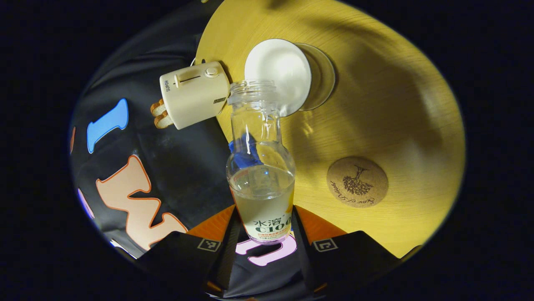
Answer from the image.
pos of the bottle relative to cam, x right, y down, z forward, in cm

-0.5, 0.9, 9.3

